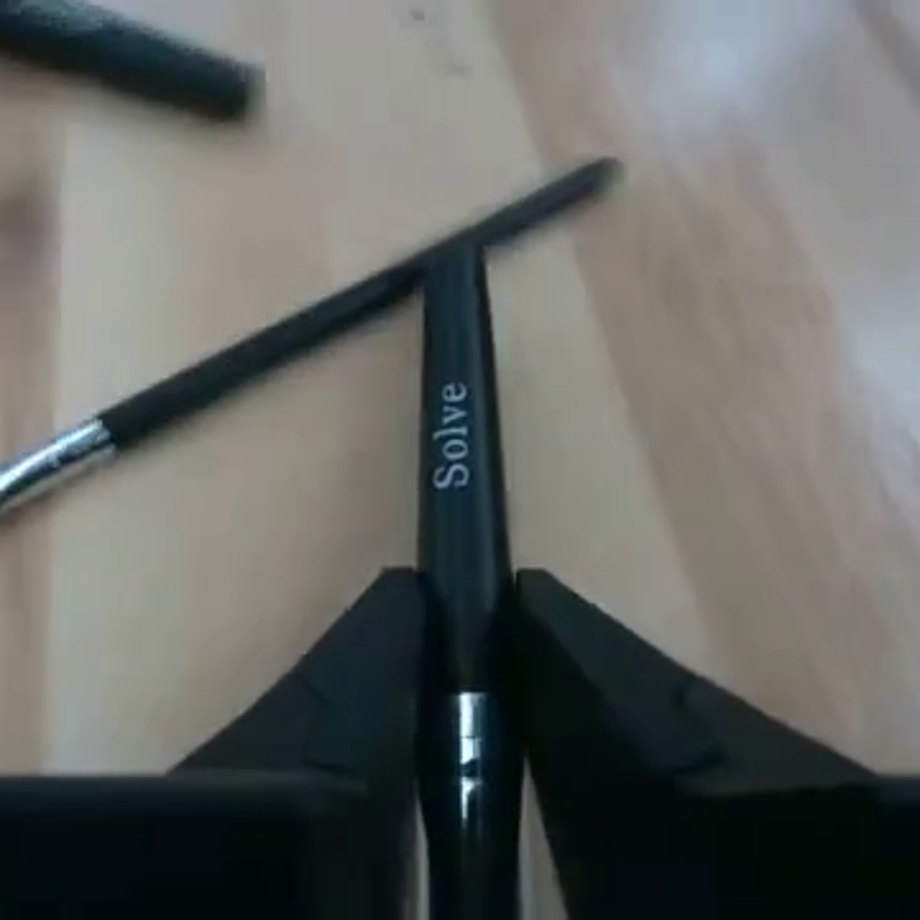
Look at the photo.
If you walked around to the far side and faced the camera, would the silver ferrule @ [26, 479] be on your left or right relative to the handle @ [453, 474]? Right
In the camera view, does sliding the handle @ [453, 474] away from the silver ferrule @ [26, 479] mean moving it right or left? Right
